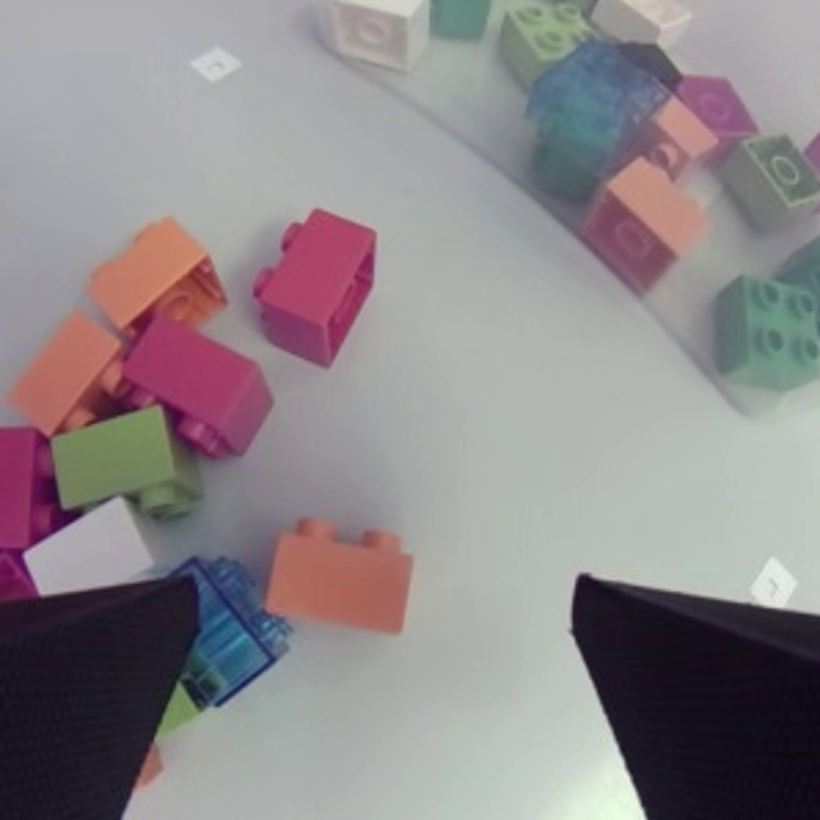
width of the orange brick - 2 cm
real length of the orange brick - 3 cm
